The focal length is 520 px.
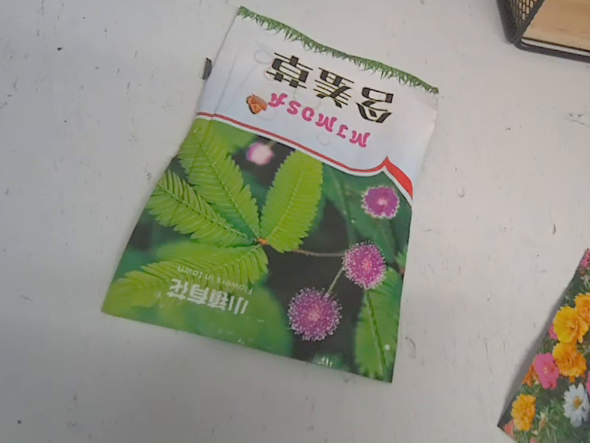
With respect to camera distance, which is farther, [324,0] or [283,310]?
[324,0]

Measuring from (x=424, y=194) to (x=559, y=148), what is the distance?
96mm

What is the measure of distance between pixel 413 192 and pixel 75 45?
6.21 inches

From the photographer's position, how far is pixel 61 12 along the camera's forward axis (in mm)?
244

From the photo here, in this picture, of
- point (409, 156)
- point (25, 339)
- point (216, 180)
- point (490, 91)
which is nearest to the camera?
point (25, 339)

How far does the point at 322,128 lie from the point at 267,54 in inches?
1.79

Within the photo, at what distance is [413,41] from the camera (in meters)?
0.281

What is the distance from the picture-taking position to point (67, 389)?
18.7 cm

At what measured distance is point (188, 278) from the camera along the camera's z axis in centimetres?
20.5

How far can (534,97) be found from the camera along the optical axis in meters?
0.283

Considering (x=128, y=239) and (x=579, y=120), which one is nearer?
(x=128, y=239)

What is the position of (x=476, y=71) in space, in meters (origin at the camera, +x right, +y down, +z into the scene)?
(0.106, -0.081, 0.281)

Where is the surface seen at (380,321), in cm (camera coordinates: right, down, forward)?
(3.6, 3.8, 21.0)

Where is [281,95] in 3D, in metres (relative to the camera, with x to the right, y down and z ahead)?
(-0.004, -0.055, 0.246)

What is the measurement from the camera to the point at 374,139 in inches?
9.74

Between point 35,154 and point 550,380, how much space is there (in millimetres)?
223

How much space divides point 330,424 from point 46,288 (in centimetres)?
10.7

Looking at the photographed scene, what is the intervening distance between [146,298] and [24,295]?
0.121 ft

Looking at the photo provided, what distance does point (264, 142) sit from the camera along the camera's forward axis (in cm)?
23.4

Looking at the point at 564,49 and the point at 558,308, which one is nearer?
the point at 558,308

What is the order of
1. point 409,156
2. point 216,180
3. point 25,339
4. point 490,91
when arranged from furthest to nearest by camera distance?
1. point 490,91
2. point 409,156
3. point 216,180
4. point 25,339

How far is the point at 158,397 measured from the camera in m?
0.190

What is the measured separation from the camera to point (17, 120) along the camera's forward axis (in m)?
0.220
